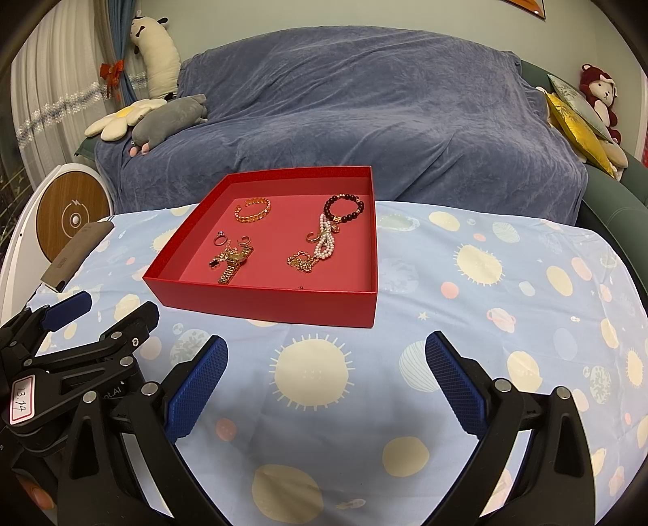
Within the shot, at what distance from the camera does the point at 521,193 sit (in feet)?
2.103

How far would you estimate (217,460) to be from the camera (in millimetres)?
132

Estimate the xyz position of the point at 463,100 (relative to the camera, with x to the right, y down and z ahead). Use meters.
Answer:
(0.624, -0.724, 0.812)

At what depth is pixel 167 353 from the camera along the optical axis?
0.202m

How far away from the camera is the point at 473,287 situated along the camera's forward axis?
0.234 m

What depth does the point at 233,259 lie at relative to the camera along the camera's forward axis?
0.922 feet

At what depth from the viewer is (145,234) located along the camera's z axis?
14.13 inches

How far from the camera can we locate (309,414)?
163mm

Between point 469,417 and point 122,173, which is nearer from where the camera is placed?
point 469,417

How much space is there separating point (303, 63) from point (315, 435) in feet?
4.204

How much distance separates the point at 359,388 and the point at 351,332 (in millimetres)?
52

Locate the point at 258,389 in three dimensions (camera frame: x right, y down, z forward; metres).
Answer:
(-0.054, 0.103, 0.180)

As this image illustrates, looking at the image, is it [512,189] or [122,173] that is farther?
[122,173]

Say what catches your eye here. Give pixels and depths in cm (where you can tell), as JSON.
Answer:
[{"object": "red open box", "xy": [267, 305], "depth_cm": 20.7}, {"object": "pearl strand", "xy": [325, 242]}, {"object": "light blue planet-print cloth", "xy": [505, 283], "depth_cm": 23.4}, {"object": "dark bead bracelet", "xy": [344, 207]}, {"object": "gold watch", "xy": [233, 263], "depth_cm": 27.7}, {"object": "gold bangle", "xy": [251, 208]}]

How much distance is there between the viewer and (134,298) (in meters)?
0.255

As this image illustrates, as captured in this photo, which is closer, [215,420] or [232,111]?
[215,420]

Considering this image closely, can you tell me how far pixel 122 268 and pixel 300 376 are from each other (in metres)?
0.332

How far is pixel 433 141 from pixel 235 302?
29.26 inches
